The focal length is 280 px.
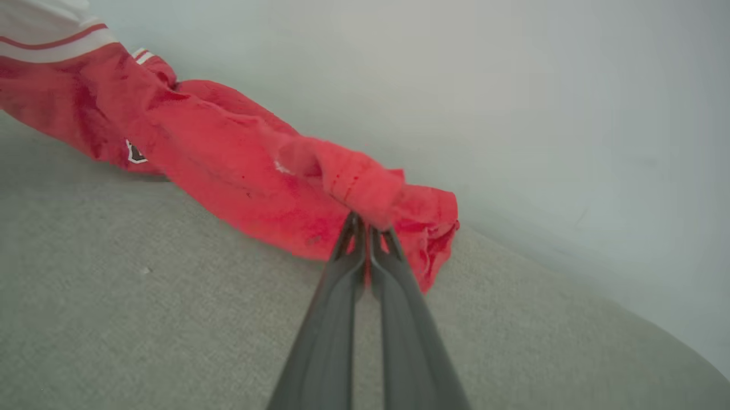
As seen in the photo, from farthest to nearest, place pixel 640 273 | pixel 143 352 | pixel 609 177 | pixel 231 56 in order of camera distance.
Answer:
pixel 231 56 > pixel 640 273 > pixel 609 177 > pixel 143 352

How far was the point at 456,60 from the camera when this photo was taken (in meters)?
0.308

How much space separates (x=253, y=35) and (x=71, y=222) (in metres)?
0.335

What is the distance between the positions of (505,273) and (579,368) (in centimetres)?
9.3

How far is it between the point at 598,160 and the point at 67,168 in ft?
1.767

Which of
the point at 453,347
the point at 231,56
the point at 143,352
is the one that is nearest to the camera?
the point at 143,352

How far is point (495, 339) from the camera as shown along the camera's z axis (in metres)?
0.221

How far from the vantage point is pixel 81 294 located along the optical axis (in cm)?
18.0

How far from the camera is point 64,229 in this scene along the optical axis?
20.5cm

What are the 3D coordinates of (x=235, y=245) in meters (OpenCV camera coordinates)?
(-0.103, 0.036, 0.225)

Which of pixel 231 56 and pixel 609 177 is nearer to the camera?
pixel 609 177

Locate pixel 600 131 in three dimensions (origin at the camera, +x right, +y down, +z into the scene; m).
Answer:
(0.253, -0.075, 0.288)

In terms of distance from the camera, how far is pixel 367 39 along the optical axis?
0.336 metres

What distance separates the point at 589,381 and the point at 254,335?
0.265 m

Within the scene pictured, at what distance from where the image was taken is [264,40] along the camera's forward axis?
0.403 metres

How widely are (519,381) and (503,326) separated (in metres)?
0.041

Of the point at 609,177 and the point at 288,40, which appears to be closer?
the point at 609,177

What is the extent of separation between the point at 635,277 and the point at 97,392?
58.6 centimetres

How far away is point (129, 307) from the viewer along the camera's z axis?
18.1 centimetres

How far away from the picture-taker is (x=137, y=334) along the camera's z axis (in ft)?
0.566

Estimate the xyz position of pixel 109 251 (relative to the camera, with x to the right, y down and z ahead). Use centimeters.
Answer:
(-18.9, 3.7, 20.2)

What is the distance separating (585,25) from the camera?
240mm

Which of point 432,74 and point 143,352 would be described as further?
point 432,74
